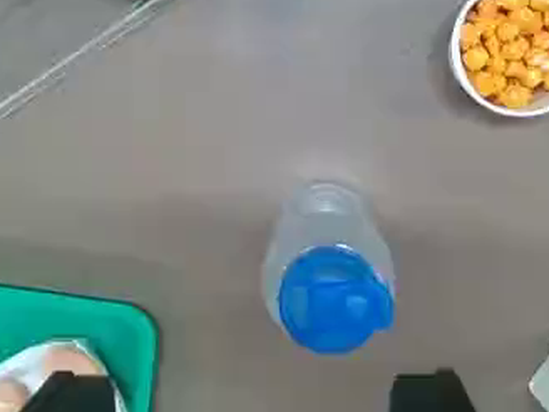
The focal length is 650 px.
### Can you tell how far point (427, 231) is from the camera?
~62.2 cm.

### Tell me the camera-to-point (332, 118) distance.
~61.0 cm.

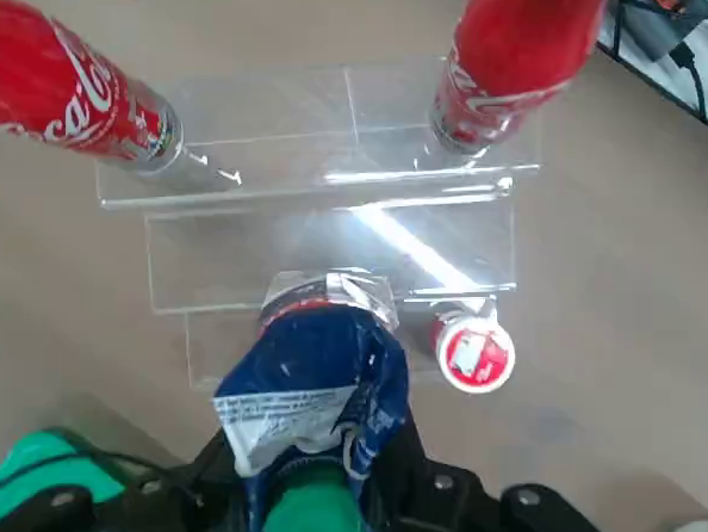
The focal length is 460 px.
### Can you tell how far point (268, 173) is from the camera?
~29.7 cm.

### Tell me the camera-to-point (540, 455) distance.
~44.7 cm.

